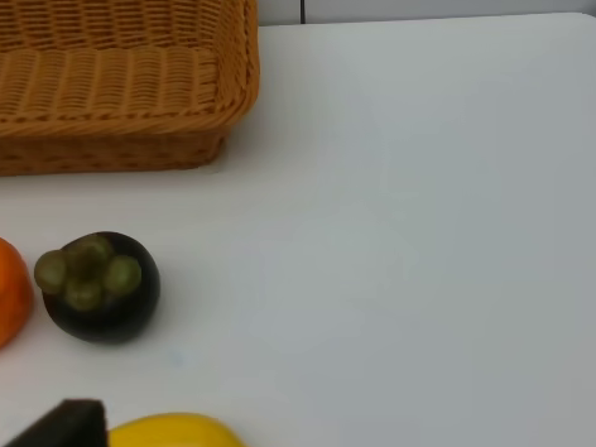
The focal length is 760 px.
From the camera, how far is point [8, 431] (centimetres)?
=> roughly 41.3 centimetres
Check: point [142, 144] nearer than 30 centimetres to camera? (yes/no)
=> no
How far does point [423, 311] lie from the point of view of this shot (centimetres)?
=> roughly 46.0 centimetres
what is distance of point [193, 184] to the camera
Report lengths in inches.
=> roughly 21.3 inches
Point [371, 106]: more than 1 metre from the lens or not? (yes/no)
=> no
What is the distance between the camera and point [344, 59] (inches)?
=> roughly 25.5 inches
